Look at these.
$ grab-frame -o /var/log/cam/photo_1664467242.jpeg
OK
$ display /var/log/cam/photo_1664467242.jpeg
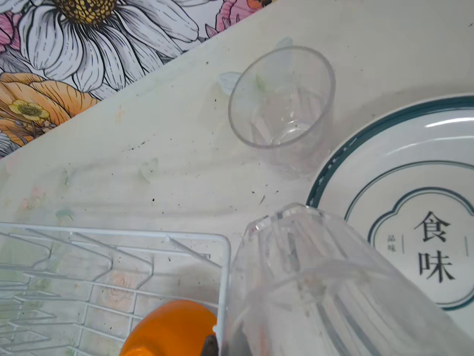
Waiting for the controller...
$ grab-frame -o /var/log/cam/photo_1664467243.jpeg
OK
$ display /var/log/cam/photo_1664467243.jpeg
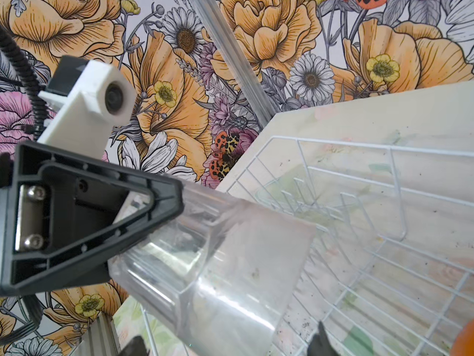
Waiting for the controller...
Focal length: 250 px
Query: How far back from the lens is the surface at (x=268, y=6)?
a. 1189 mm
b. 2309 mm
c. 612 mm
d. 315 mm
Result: c
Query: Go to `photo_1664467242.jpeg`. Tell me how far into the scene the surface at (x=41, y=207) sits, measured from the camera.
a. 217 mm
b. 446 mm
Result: b
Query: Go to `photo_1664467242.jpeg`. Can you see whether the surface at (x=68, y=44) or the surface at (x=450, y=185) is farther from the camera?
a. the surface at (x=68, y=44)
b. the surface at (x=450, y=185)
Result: a
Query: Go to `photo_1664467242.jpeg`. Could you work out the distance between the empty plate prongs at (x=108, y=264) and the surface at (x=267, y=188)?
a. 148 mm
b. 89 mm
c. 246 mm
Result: c
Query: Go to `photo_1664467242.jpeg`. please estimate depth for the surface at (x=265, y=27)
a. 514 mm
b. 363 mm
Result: b
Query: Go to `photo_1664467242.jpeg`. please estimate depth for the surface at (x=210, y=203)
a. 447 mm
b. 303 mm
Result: b
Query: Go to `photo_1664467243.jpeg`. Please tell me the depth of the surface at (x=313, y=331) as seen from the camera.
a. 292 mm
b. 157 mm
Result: a
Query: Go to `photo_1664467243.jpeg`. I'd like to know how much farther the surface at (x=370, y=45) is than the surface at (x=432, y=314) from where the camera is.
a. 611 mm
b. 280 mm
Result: b
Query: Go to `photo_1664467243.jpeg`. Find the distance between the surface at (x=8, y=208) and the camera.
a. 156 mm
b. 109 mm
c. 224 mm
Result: b
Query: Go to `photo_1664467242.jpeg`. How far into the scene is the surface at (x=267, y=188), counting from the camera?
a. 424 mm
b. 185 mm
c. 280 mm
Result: c
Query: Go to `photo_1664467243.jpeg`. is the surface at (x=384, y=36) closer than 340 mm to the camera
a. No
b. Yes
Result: a
